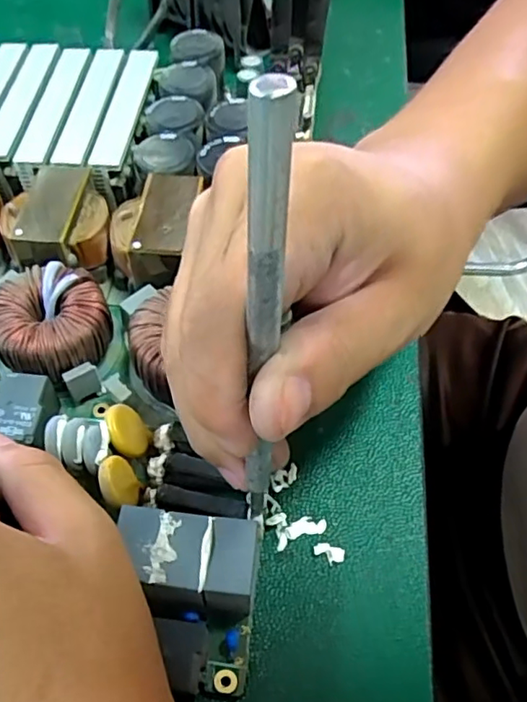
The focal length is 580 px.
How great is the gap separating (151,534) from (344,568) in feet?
0.24

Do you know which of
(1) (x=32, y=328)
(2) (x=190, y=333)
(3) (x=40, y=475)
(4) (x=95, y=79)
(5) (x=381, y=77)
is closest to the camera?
(2) (x=190, y=333)

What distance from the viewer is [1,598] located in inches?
4.65

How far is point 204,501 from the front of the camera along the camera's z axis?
0.666 feet

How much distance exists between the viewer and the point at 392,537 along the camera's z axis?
0.22 meters

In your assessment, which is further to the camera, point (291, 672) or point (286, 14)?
point (286, 14)

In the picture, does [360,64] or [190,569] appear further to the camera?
[360,64]

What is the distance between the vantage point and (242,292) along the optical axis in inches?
5.53

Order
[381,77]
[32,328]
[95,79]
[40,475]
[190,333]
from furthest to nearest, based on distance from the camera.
[381,77] → [95,79] → [32,328] → [40,475] → [190,333]

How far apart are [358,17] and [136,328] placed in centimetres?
31.7

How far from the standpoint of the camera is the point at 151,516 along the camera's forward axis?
0.19 m

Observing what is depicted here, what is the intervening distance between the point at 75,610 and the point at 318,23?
1.128 ft

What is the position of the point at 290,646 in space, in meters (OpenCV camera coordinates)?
(0.010, 0.105, 0.188)

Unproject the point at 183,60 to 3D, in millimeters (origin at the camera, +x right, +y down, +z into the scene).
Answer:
(-46, -147, 351)

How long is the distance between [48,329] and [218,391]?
0.12 metres

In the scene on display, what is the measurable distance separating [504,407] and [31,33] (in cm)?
42.1

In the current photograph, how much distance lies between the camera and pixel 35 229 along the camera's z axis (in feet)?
0.87

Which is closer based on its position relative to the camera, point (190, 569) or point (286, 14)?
point (190, 569)

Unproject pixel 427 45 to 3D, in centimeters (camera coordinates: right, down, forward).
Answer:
(25.7, -47.3, 113.5)

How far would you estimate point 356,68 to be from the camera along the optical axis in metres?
0.42

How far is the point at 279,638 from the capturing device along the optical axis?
190 mm

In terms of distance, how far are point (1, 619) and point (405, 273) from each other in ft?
0.46

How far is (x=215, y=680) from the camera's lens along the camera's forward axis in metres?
0.17
